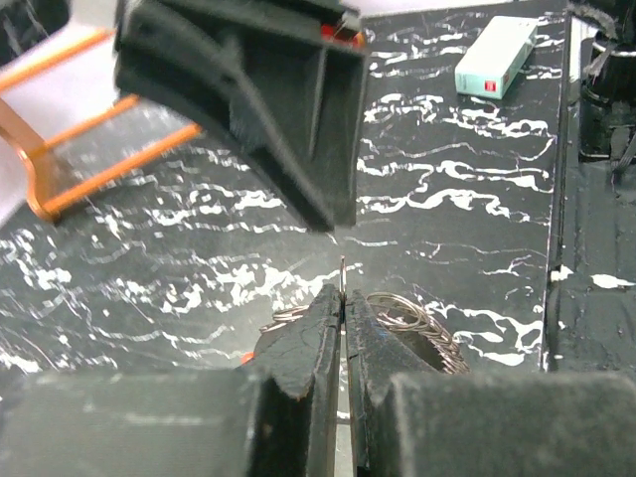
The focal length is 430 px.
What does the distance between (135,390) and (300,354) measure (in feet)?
0.176

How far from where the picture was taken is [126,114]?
70.6 cm

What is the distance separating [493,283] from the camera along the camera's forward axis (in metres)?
0.343

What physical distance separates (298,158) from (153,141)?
0.513 m

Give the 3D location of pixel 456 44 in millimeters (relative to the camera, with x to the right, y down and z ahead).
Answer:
(187, -262, 566)

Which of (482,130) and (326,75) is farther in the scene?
(482,130)

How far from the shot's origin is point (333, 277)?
0.397 m

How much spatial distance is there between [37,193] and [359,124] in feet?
1.798

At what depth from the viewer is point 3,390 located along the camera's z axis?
439 mm

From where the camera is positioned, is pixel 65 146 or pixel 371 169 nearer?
pixel 371 169

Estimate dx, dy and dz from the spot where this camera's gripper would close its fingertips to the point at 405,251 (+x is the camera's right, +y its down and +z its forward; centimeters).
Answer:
(7.2, -0.7, 24.0)

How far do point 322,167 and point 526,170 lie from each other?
0.293 metres

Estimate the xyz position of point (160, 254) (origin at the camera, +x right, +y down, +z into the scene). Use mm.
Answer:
(-174, 18, 489)

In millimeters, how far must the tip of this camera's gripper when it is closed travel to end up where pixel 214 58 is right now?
99

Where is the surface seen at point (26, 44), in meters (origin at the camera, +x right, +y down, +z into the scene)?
(-0.116, -0.077, 0.179)

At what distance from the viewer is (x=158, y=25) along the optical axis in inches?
6.09

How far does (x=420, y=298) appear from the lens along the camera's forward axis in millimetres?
356

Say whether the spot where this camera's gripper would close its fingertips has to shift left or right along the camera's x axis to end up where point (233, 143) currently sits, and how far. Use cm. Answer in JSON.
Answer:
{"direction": "left", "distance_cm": 4.8}

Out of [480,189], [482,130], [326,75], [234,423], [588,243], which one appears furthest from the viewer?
[482,130]

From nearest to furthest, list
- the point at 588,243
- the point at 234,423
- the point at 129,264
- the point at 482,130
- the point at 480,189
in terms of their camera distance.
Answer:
the point at 234,423 < the point at 588,243 < the point at 480,189 < the point at 482,130 < the point at 129,264

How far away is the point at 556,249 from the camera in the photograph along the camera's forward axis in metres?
0.345

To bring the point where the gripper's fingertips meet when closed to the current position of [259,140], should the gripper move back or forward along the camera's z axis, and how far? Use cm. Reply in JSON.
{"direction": "forward", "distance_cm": 4.0}

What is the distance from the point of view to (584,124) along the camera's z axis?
15.97 inches

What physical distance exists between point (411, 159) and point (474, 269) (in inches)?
6.11

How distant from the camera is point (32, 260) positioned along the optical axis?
1.825 ft

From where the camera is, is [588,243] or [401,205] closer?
[588,243]

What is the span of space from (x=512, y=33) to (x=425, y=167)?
0.208m
